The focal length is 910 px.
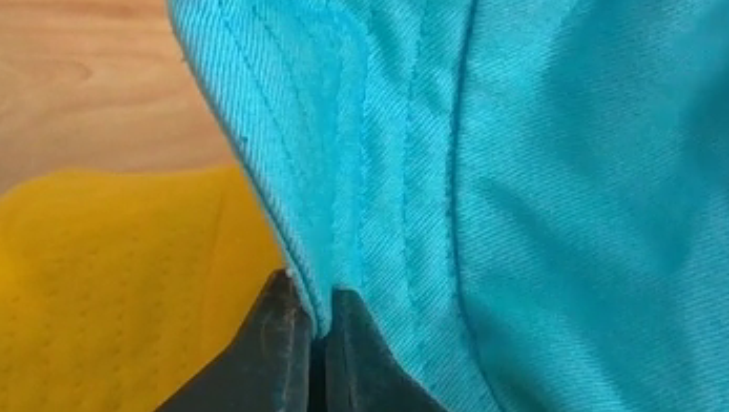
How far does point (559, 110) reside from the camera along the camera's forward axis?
181mm

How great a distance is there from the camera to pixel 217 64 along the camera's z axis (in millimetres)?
124

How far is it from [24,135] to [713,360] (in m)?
0.273

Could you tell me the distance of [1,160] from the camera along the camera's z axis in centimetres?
34.4

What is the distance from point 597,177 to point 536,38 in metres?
0.032

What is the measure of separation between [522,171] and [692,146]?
0.039 m

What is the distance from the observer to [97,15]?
1.344 feet

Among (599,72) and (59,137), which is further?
(59,137)

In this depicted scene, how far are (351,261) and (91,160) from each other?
25.4 cm

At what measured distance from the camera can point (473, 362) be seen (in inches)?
7.29

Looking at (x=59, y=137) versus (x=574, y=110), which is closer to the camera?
(x=574, y=110)

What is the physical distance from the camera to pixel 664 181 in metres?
0.191

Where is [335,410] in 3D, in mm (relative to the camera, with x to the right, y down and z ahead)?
(-3, 20, 91)

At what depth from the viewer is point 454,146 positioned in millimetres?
173

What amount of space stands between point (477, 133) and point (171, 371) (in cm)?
7.2

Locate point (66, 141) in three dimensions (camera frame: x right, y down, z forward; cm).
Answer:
(-12.5, -2.7, 37.2)

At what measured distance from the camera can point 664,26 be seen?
0.592 ft

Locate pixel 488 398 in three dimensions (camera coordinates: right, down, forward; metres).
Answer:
(0.025, 0.039, 0.185)

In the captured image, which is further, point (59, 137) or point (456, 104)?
point (59, 137)

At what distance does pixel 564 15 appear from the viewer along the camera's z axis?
175 millimetres

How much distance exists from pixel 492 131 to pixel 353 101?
35mm
